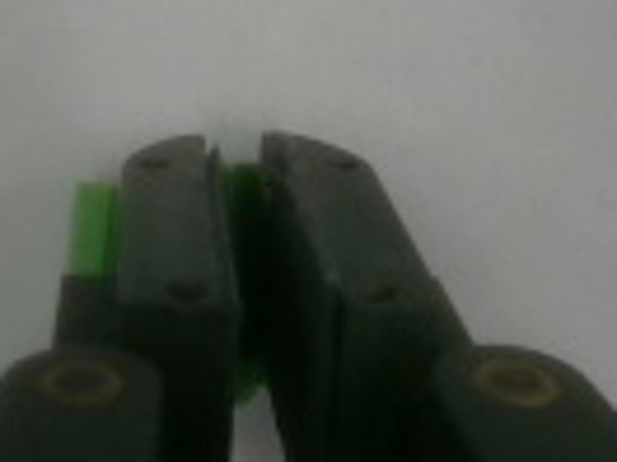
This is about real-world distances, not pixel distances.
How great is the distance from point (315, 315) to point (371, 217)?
0.035ft

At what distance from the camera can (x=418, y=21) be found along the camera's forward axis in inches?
4.49

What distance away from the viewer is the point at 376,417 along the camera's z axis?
75mm

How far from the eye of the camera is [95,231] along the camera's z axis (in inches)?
3.61

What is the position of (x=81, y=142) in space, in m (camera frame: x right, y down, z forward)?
(-0.025, -0.010, 0.111)

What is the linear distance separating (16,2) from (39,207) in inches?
0.92

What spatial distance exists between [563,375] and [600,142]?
0.050 meters

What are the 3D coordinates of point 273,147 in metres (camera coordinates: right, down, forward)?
(-0.004, -0.009, 0.109)

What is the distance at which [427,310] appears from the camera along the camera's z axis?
74mm

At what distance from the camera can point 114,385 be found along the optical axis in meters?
0.068

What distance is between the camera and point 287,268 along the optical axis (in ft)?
0.283

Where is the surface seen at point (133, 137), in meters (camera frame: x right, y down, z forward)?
(-0.020, -0.010, 0.110)

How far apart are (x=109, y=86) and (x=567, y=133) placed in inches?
1.99

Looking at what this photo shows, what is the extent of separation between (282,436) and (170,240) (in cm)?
2.0

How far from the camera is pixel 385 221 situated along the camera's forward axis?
0.084 m

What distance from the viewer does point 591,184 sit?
117 millimetres

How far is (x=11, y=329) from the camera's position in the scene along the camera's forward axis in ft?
0.317
